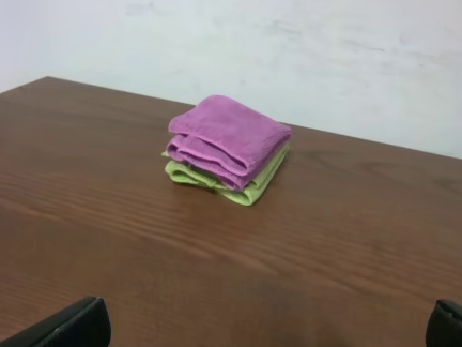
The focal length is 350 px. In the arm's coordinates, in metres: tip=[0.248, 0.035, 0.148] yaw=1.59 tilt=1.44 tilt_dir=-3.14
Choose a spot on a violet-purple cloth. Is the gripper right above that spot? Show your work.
Violet-purple cloth: pixel (228, 140)
Going straight down, the gripper lands: below the image
Error right in the image ≈ -0.030 m
Error up in the image ≈ 0.288 m
Image right, in the arm's axes = (cos(yaw), sin(yaw)) = (cos(1.59), sin(1.59)) = (-0.019, 1.000)
Image up, in the arm's axes = (-sin(yaw), cos(yaw)) = (-1.000, -0.019)
Move = error right × image right + error up × image up = -0.030 × (-0.019, 1.000) + 0.288 × (-1.000, -0.019) = (-0.287, -0.035) m
Target = tip + move = (0.248, 0.035) + (-0.287, -0.035) = (-0.039, 0.000) m
Length of the move = √((-0.287)² + (-0.035)²) = 0.289 m
Lined up (within 0.02 m)? 0.289 ≥ 0.02, so no
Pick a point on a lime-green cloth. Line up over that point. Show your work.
Lime-green cloth: pixel (183, 172)
Going straight down, the gripper lands: below the image
Error right in the image ≈ -0.081 m
Error up in the image ≈ 0.296 m
Image right, in the arm's axes = (cos(yaw), sin(yaw)) = (cos(1.59), sin(1.59)) = (-0.019, 1.000)
Image up, in the arm's axes = (-sin(yaw), cos(yaw)) = (-1.000, -0.019)
Move = error right × image right + error up × image up = -0.081 × (-0.019, 1.000) + 0.296 × (-1.000, -0.019) = (-0.294, -0.087) m
Target = tip + move = (0.248, 0.035) + (-0.294, -0.087) = (-0.046, -0.052) m
Length of the move = √((-0.294)² + (-0.087)²) = 0.307 m
Already lined up (within 0.02 m)? 0.307 ≥ 0.02, so no
